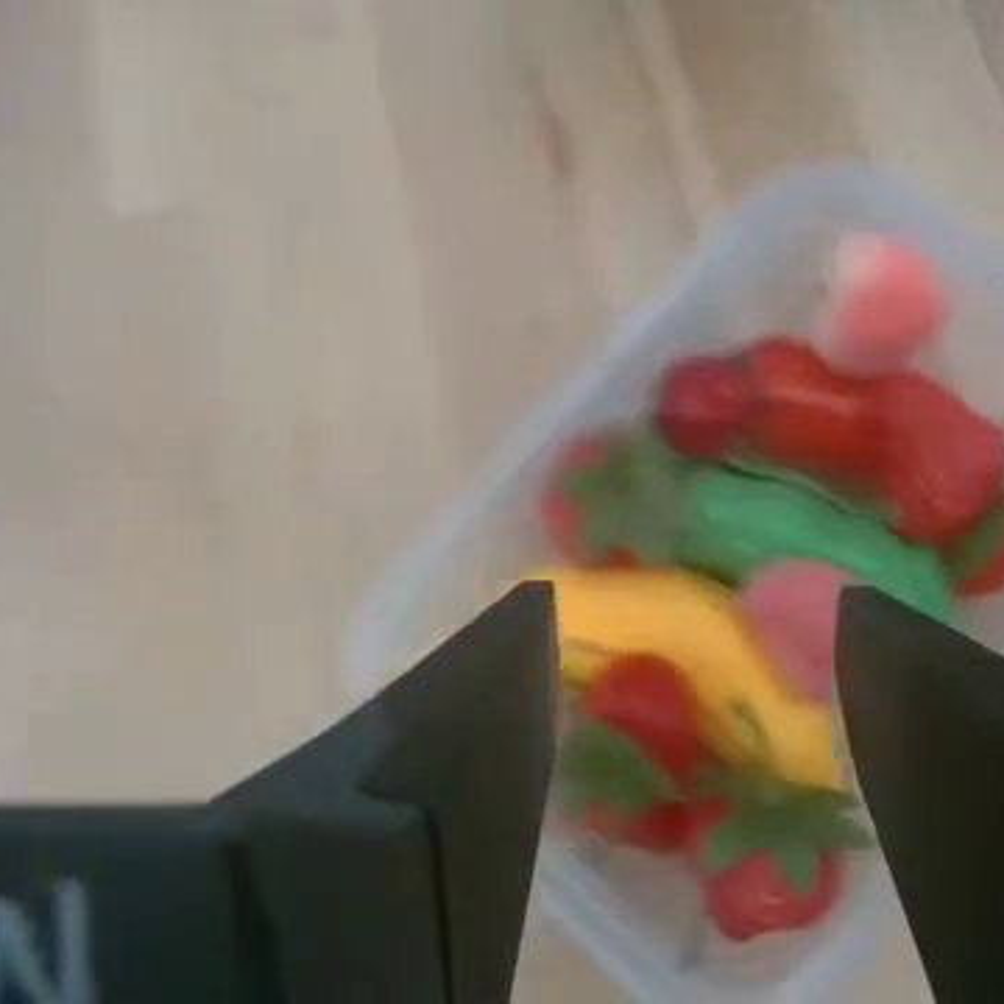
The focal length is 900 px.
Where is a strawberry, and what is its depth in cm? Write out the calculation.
Pixel: (704, 389)
Endpoints: (704, 355), (704, 458)
Size in the image = 458 - 355 = 103 px
Actual size ≈ 2.5 cm
Depth = focal length * actual size / size in the image = 900 * 2.5 / 103 = 21.8 cm
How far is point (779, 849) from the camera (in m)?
0.173
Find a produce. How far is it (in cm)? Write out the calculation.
Pixel: (882, 319)
Endpoints: (870, 375), (900, 245)
Size in the image = sqrt((900 - 870)^2 + (375 - 245)^2) = 133 px
Actual size ≈ 3.0 cm
Depth = focal length * actual size / size in the image = 900 * 3.0 / 133 = 20.3 cm
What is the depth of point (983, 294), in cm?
20.9
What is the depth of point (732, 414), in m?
0.214
